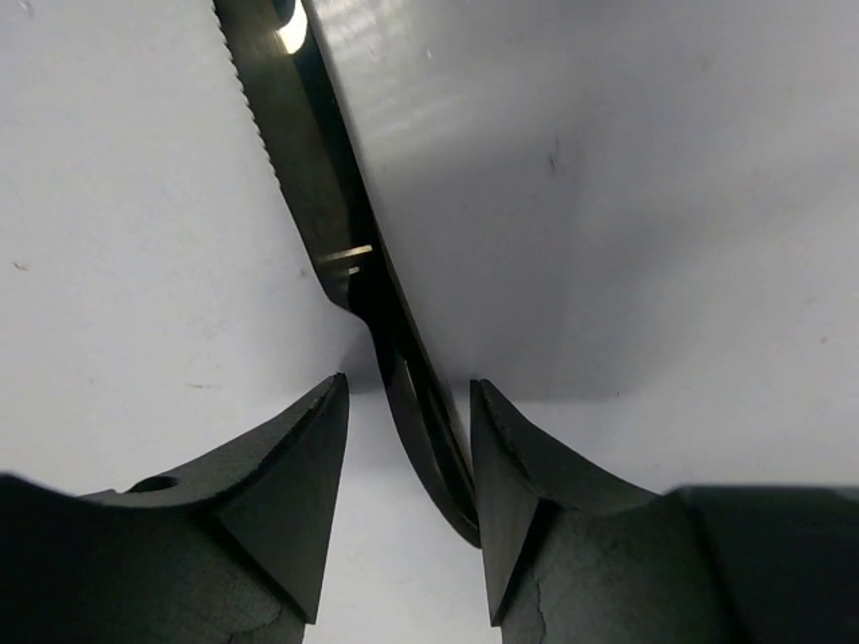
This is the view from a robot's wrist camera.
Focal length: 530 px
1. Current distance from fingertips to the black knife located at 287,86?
Something like 82 mm.
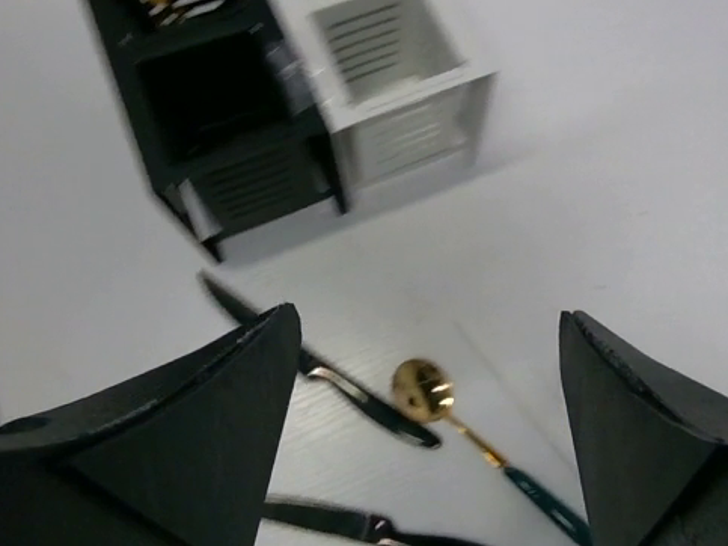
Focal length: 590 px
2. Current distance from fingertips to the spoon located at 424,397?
Something like 272 mm.
